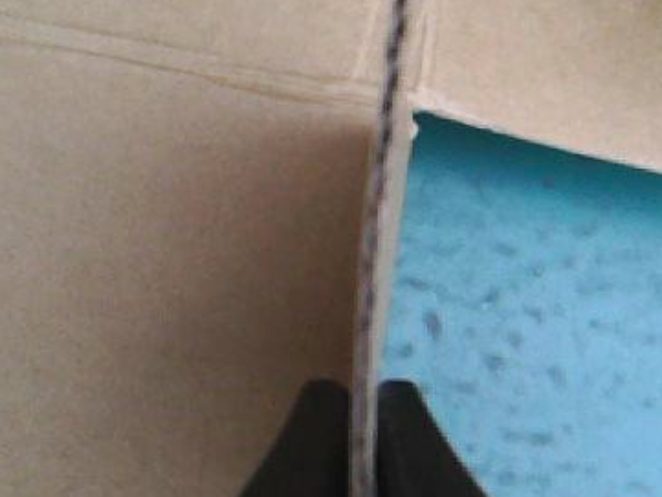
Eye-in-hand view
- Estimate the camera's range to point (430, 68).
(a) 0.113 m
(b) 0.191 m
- b
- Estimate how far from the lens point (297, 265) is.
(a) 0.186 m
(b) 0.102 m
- a
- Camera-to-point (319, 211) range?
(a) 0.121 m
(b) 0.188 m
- b
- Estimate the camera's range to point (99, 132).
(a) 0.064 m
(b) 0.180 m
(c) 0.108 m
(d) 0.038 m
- b
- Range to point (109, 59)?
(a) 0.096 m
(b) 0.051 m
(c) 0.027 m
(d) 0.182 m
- d
